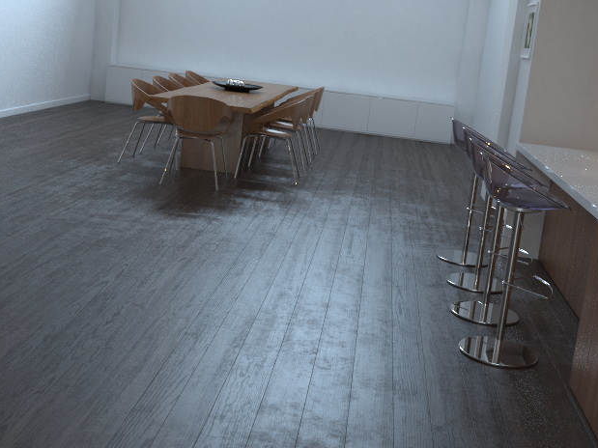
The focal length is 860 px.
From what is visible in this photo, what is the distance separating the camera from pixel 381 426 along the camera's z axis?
3446 millimetres

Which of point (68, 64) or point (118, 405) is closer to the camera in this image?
point (118, 405)

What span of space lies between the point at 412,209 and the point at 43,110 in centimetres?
630

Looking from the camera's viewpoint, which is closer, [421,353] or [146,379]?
[146,379]

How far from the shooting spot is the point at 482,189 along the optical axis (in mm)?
8960

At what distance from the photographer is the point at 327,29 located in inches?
537

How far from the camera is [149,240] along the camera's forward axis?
5.79 meters

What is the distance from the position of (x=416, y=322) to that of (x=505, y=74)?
4.28 meters

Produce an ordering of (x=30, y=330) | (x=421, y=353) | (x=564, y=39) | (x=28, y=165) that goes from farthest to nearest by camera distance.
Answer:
(x=28, y=165)
(x=564, y=39)
(x=421, y=353)
(x=30, y=330)

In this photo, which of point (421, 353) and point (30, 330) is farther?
point (421, 353)

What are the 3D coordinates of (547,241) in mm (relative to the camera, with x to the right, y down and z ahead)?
(1807, 129, 6234)

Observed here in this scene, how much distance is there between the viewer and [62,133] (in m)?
10.0

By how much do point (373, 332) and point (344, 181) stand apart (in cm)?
459

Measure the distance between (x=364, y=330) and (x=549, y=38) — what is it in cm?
408

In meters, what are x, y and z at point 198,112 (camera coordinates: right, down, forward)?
(-0.89, -0.99, 7.59)

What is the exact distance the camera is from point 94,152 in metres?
9.03

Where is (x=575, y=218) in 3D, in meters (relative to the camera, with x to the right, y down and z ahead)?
(1.77, -0.03, 5.48)

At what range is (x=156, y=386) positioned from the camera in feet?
11.7

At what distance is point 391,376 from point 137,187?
161 inches

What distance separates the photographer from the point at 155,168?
8480mm

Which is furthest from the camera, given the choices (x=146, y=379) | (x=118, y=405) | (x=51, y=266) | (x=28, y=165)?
(x=28, y=165)

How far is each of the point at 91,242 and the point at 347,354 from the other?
219cm

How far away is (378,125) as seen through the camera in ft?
44.1
